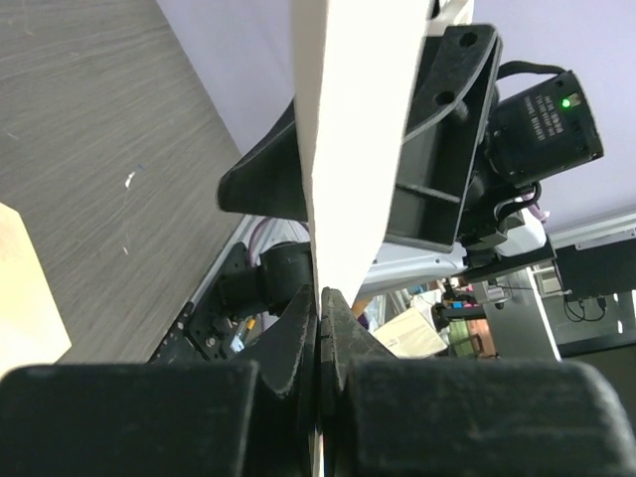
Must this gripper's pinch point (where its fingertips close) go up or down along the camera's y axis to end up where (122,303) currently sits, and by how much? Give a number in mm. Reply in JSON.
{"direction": "down", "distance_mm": 47}

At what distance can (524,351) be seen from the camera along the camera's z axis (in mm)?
1083

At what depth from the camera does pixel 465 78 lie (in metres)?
0.177

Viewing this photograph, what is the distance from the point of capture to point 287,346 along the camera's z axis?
0.090 m

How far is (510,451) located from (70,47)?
0.566 m

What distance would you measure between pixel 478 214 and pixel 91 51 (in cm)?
46.4

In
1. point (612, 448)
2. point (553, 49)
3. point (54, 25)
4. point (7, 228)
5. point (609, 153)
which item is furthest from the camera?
point (609, 153)

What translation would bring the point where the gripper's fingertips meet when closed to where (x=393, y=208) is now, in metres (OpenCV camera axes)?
(0.032, -0.032, 0.033)

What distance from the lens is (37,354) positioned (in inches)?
13.45

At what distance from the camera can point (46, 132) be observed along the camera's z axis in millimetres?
410

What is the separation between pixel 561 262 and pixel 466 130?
882mm

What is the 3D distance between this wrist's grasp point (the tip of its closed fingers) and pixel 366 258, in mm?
23

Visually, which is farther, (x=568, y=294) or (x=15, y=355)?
(x=568, y=294)

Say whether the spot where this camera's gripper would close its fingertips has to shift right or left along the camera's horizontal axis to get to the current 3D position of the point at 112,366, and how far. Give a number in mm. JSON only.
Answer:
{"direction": "left", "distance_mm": 17}

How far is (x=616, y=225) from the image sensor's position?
2.492ft

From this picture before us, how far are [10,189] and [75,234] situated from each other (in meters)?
0.065

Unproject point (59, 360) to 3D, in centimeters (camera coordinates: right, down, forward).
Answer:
(-21.5, 10.1, 35.6)

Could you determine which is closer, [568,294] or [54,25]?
[54,25]

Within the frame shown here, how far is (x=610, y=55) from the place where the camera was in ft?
2.076

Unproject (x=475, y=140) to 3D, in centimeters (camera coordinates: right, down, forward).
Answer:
(7.0, -4.3, 18.8)

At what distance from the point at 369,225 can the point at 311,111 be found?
0.191 ft

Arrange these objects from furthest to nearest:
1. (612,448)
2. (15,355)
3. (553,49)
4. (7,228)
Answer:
1. (553,49)
2. (7,228)
3. (15,355)
4. (612,448)

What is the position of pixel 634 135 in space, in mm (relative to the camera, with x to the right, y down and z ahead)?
(516, -168, 685)

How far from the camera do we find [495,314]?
1.127m

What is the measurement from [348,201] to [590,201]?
0.784 metres

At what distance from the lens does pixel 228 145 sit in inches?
28.74
